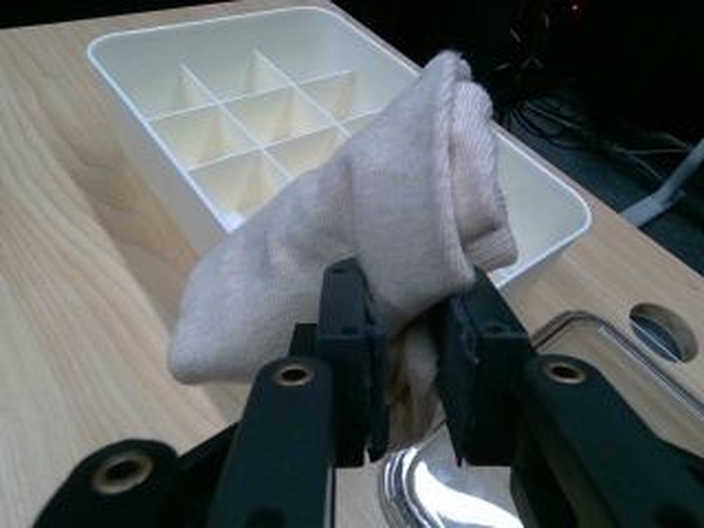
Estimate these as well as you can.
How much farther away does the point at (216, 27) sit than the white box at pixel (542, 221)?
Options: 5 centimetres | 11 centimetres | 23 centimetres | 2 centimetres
5 centimetres
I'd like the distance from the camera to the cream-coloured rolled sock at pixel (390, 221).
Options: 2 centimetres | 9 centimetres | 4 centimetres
9 centimetres
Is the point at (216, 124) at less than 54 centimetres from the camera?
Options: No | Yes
Yes
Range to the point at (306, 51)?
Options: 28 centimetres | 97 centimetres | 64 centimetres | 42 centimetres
42 centimetres
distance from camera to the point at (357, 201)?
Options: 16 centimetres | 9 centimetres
9 centimetres
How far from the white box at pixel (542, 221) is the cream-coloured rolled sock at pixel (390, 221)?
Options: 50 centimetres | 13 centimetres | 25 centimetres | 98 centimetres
25 centimetres
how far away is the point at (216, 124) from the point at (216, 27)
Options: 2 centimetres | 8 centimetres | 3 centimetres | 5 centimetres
8 centimetres
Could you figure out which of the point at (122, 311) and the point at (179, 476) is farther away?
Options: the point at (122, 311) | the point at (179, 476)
the point at (122, 311)
